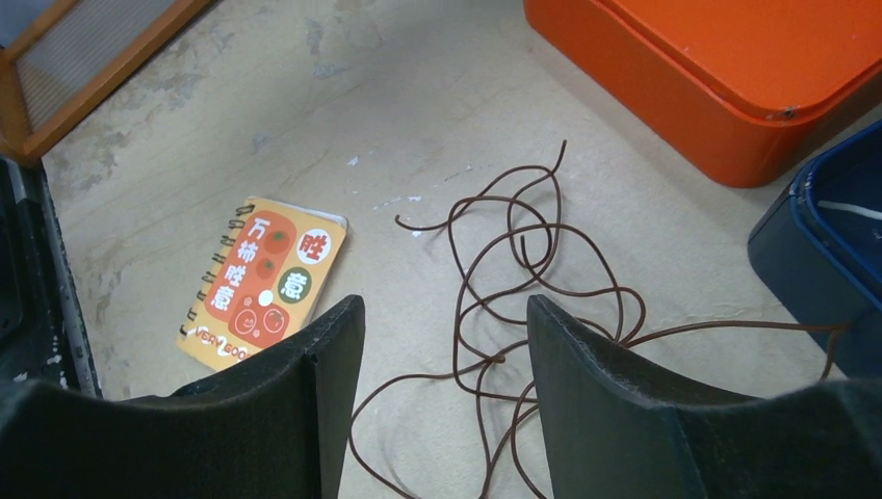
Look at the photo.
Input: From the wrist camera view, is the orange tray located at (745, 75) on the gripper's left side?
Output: No.
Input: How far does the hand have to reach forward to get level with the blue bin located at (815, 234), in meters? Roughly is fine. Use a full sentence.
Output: Along the tool axis, the blue bin located at (815, 234) sits beyond the tool tip by 0.02 meters.
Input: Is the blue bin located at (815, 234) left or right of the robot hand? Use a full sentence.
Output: From the hand's current position, the blue bin located at (815, 234) is to the right.
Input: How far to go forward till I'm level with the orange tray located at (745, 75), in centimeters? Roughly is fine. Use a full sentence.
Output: For the fingertips to be even with the orange tray located at (745, 75), the arm must advance 13 centimeters.
